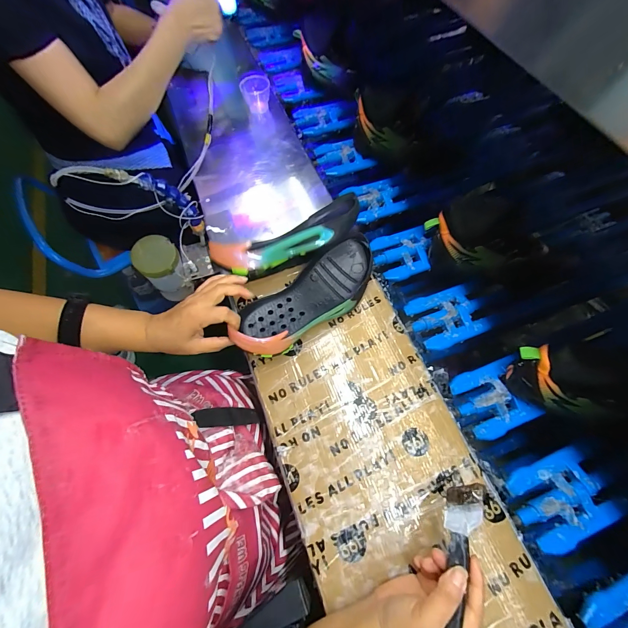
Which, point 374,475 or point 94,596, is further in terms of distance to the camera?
point 374,475

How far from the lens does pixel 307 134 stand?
727 millimetres

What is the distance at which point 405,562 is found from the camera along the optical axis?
0.345 meters

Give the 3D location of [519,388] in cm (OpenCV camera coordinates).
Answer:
(29.1, 10.6, 43.5)

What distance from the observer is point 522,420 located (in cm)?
44.9

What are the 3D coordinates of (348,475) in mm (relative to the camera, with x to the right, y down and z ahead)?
(43, 203, 384)

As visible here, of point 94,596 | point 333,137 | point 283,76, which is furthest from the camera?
point 283,76

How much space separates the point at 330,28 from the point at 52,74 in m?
0.542

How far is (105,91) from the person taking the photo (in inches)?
19.85

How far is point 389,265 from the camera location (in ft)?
1.857

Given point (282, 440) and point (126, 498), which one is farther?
point (282, 440)

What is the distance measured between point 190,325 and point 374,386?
0.848 feet

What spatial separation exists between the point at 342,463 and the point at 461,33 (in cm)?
122.1

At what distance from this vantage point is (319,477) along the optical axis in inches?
15.15

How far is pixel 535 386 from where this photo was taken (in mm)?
412

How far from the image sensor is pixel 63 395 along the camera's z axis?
7.67 inches

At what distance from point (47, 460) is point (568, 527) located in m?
0.555

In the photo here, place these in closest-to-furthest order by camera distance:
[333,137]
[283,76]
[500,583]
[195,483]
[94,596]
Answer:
[94,596] → [195,483] → [500,583] → [333,137] → [283,76]

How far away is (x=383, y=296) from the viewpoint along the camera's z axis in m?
0.489

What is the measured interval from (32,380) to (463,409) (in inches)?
18.88

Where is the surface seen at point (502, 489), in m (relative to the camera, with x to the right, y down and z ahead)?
(0.250, 0.232, 0.406)

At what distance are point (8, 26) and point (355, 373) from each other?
689 millimetres

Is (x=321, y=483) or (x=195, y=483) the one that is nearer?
(x=195, y=483)
